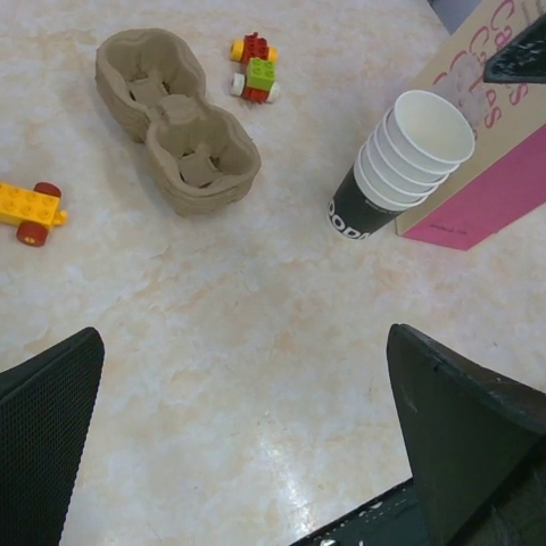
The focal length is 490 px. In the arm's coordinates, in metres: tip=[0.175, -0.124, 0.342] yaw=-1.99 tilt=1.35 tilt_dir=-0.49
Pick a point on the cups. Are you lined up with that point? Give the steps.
Cups: at (403, 159)
Where the gripper would land, going straight down: (136, 460)
Error right in the image ≈ 0.206 m
Error up in the image ≈ 0.256 m
Image right, in the arm's axes = (cos(yaw), sin(yaw)) = (cos(-1.99), sin(-1.99)) = (-0.407, -0.913)
Image up, in the arm's axes = (-sin(yaw), cos(yaw)) = (0.913, -0.407)
Move = error right · image right + error up · image up = 0.206 · (-0.407, -0.913) + 0.256 · (0.913, -0.407) = (0.150, -0.292) m
Target = tip + move = (0.175, -0.124) + (0.150, -0.292) = (0.325, -0.416) m
Distance to move = √(0.150² + (-0.292)²) = 0.328 m
Lined up (within 0.02 m)? 0.328 ≥ 0.02, so no
